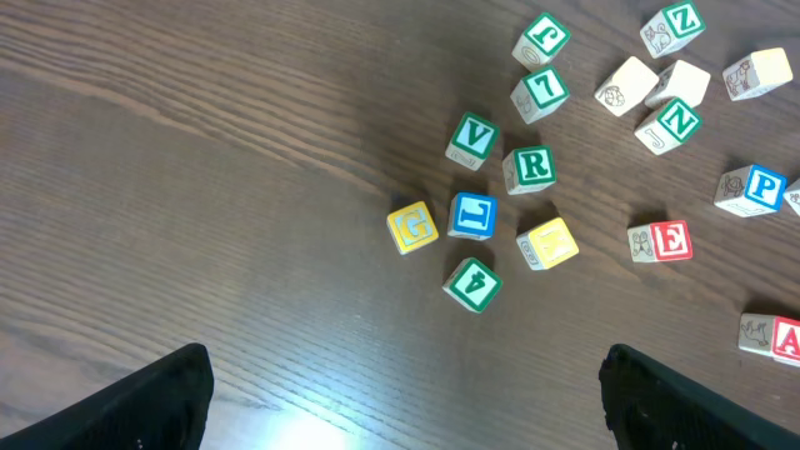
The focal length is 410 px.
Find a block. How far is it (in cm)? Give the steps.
Position in the image: (759, 74)
Edges: (748, 55), (766, 92)
Apparent span = √((766 - 748)² + (92 - 55)²) = 41 px
True span ≈ 3.5 cm
Distance = focal length · true span / apparent span = 410 · 3.5 / 41 = 35.0 cm
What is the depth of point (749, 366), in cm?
33.0
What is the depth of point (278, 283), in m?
0.322
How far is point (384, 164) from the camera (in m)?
0.339
